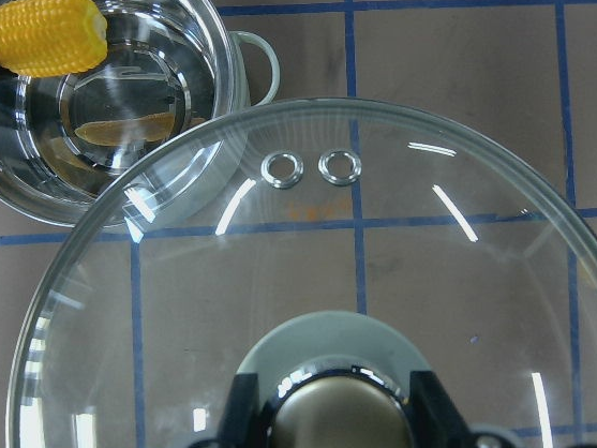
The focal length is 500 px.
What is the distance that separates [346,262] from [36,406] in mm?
339

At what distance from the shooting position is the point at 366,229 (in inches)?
20.00

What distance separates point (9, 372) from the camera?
1.748 ft

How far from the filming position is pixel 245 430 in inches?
4.78

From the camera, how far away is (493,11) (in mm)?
535

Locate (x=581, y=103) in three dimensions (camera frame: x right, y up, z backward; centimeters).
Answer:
(31.1, 13.3, -54.0)

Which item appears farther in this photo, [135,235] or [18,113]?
[18,113]

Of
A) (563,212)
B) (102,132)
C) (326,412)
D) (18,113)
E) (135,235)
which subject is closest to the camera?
(326,412)

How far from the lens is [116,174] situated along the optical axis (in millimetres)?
491

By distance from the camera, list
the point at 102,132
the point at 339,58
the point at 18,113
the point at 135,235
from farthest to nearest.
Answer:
the point at 339,58 > the point at 102,132 > the point at 18,113 > the point at 135,235

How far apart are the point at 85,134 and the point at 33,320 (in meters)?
0.32

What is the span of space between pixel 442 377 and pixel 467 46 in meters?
0.35

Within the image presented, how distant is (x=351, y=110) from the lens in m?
0.22

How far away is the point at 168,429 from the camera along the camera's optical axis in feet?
0.80

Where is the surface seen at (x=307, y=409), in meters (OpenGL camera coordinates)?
(0.002, -0.050, -0.134)

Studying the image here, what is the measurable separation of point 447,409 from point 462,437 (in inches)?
0.43

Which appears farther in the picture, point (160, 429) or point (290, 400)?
point (160, 429)

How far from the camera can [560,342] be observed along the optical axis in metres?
0.46

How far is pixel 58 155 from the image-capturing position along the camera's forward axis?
0.47m

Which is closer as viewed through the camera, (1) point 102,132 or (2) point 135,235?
(2) point 135,235

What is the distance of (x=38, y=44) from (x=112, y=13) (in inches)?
6.64

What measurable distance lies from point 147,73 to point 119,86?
3.0 centimetres

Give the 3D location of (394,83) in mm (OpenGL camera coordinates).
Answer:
(105, 153, -535)
